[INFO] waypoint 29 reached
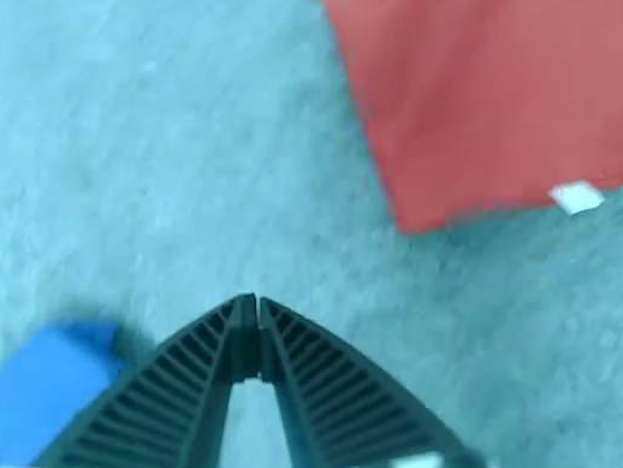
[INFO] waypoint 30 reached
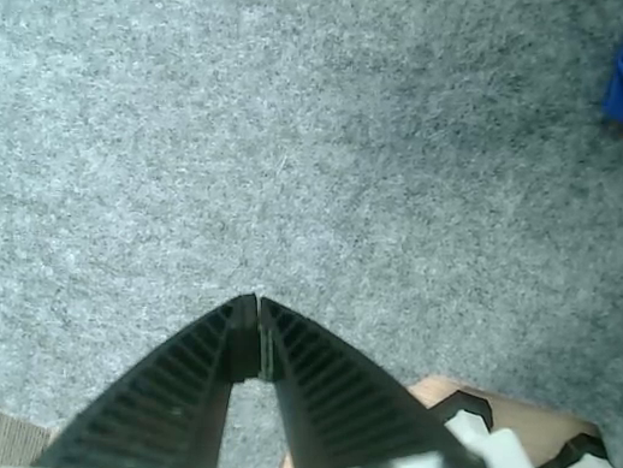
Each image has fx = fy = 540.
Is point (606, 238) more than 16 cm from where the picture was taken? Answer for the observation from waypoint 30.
Yes.
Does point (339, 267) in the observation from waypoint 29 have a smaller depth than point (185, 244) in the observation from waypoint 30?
No.
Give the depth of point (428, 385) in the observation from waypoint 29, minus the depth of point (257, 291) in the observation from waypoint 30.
7.3 cm.
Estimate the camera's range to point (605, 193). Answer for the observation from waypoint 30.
Roughly 19.9 cm.
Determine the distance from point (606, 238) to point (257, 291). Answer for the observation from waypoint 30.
Roughly 13.1 cm.
